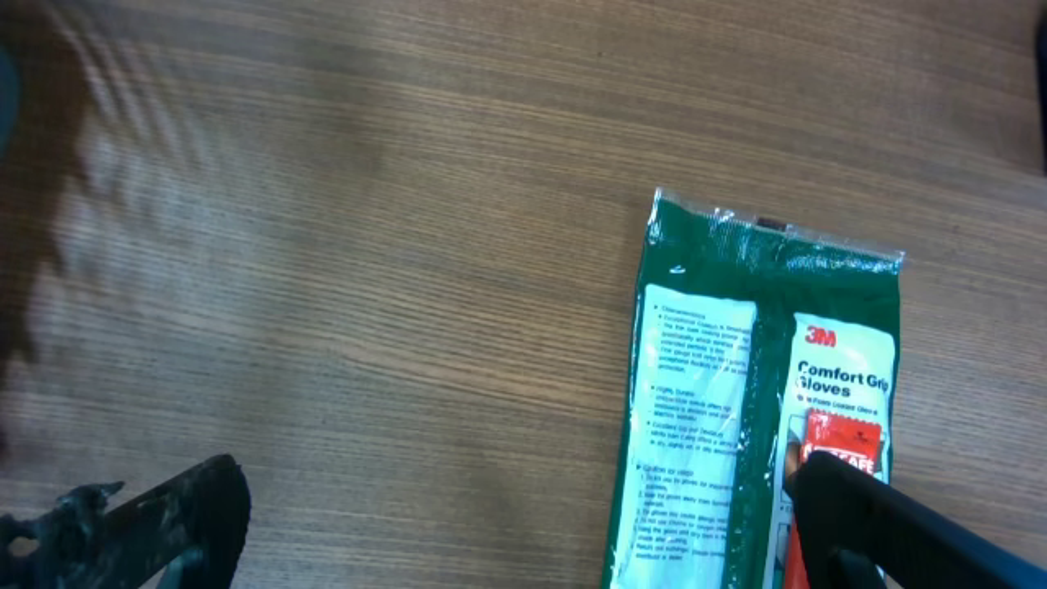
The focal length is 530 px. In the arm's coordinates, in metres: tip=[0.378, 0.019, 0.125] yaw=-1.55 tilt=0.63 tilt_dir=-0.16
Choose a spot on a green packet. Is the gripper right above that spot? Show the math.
Green packet: at (769, 326)
Spot straight below the gripper: (481, 426)
Offset right in the picture ≈ 0.129 m
Offset up in the picture ≈ 0.044 m
Picture right, in the arm's axes = (cos(yaw), sin(yaw)) = (cos(-1.55), sin(-1.55)) = (0.021, -1.000)
Picture up, in the arm's axes = (-sin(yaw), cos(yaw)) = (1.000, 0.021)
Move = offset right * picture right + offset up * picture up = 0.129 * (0.021, -1.000) + 0.044 * (1.000, 0.021) = (0.047, -0.128) m
New position = tip + move = (0.378, 0.019) + (0.047, -0.128) = (0.425, -0.109) m
Distance to move = sqrt(0.047^2 + (-0.128)^2) = 0.136 m
Lined up (within 0.02 m)? 0.136 >= 0.02, so no
